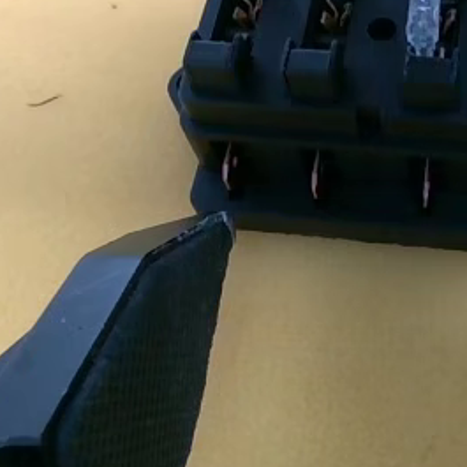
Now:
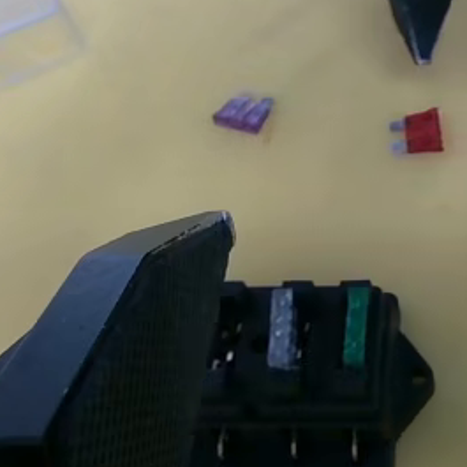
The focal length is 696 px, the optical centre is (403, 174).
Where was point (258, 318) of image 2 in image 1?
out of view
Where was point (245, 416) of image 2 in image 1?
[360, 133]
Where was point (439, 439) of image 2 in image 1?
out of view
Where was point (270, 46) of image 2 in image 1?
out of view
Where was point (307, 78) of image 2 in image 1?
out of view
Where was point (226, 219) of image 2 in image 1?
on the gripper
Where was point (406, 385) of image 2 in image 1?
out of view
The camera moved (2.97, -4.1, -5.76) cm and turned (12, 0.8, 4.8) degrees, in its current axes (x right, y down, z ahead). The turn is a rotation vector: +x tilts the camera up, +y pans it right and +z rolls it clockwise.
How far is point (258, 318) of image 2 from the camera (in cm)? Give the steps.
In image 1: out of view, so can't triangulate
Depth by eye ≈ 17.8 cm
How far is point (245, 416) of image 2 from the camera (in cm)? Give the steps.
In image 1: (360, 133)
Lens distortion: small
With the camera's turn undone = (360, 133) rotated by (-12, -0.8, -4.8) degrees = (353, 284)
Parallax in y = 284 - 416 = -132 px
Pixels from centre = 284 - 174 = 110 px
Depth = (focal length × move down - pixels from centre × move ahead) / parallax = (696 × (-4.1) - 110 × (-5.76)) / (-132) = (-2853.6 - (-633.6)) / (-132) = -2220 / (-132) = 16.8 cm
